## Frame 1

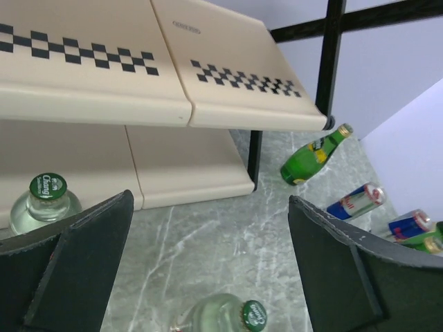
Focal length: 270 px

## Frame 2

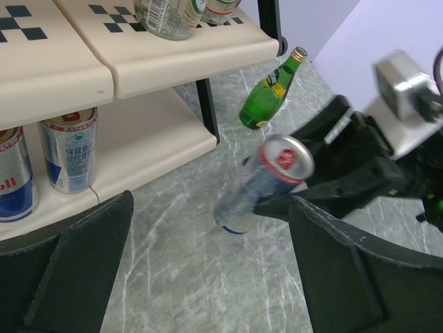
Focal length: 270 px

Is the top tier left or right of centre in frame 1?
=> Left.
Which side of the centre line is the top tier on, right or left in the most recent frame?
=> Left.
